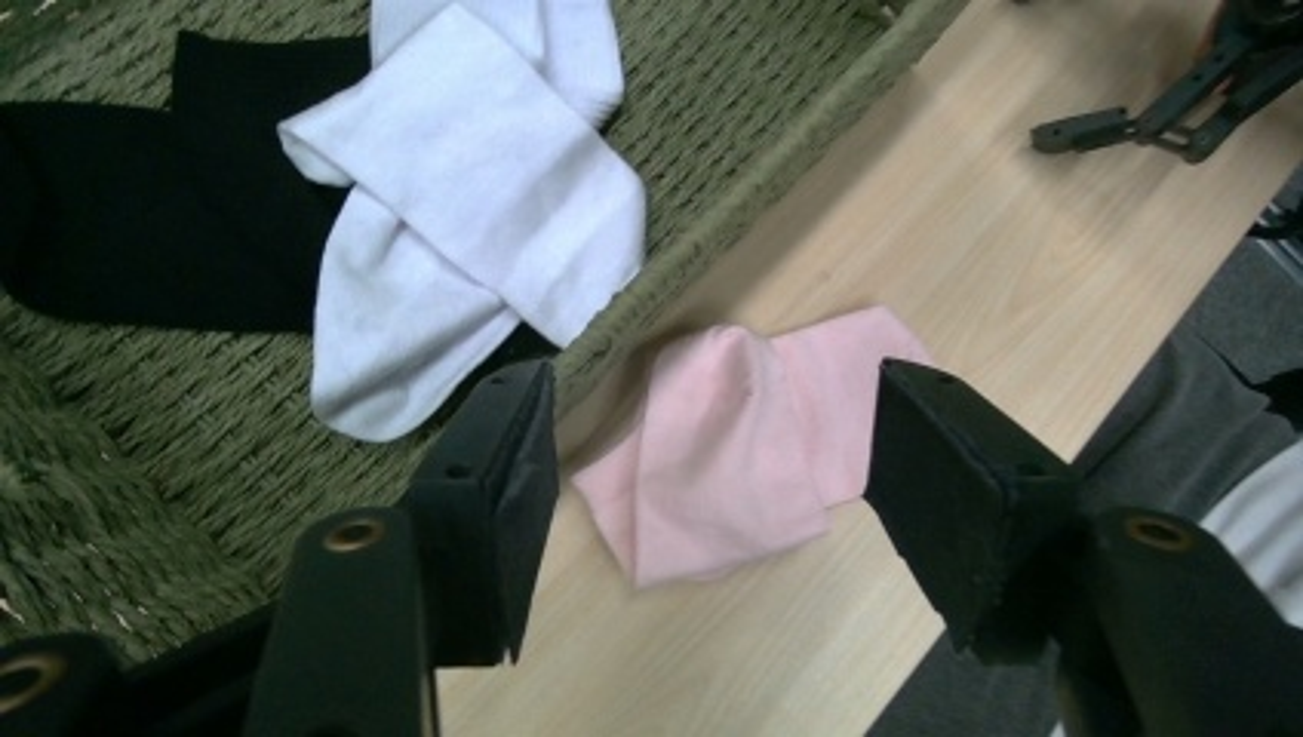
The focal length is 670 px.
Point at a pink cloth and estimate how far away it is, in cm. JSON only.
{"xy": [708, 492], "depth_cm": 26.2}
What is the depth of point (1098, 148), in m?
0.32
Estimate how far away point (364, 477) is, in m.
0.26
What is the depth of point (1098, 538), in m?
0.07
